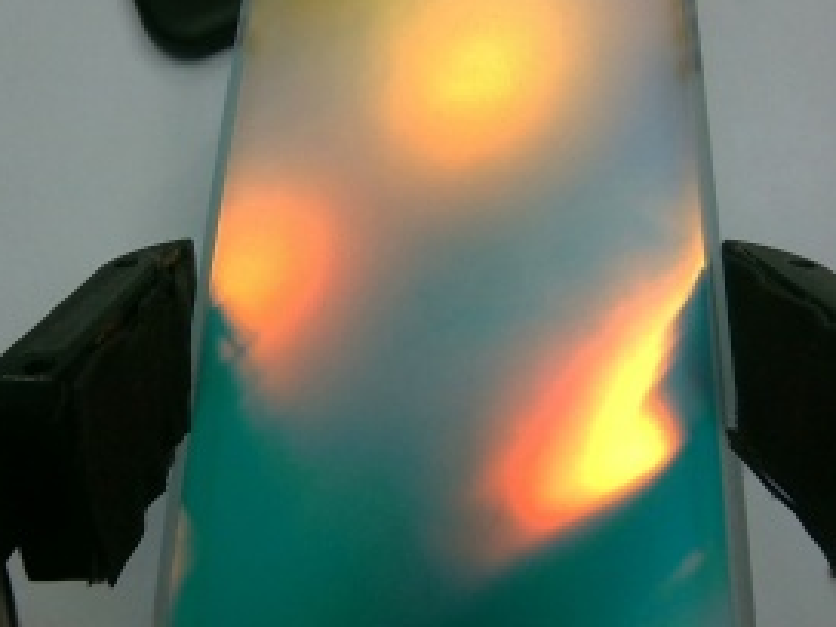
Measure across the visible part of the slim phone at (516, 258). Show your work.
Physical size ≈ 6.6 cm
Edges: (213, 258), (717, 258)
Size in the image = 717 - 213 = 504 px
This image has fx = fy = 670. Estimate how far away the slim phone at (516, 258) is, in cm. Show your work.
Depth = focal length × physical size / size in the image = 670 × 6.6 / 504 = 8.8 cm
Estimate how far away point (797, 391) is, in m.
0.073
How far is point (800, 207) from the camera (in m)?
0.144
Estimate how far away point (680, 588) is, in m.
0.074
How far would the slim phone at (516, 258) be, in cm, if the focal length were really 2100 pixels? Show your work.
Depth = focal length × physical size / size in the image = 2100 × 6.6 / 504 = 27.5 cm
